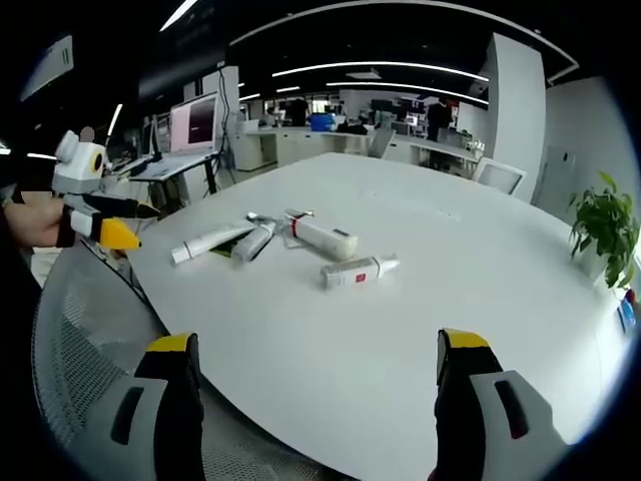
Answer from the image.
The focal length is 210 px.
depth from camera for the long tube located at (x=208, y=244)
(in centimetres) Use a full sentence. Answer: The long tube located at (x=208, y=244) appears at a camera distance of 37.9 cm.
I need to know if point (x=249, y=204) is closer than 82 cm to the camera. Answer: yes
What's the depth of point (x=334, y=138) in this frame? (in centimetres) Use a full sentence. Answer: The depth of point (x=334, y=138) is 270.6 cm.
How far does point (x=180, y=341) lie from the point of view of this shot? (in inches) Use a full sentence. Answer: Point (x=180, y=341) lies at roughly 3.2 in from the camera.
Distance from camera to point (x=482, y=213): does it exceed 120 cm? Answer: no
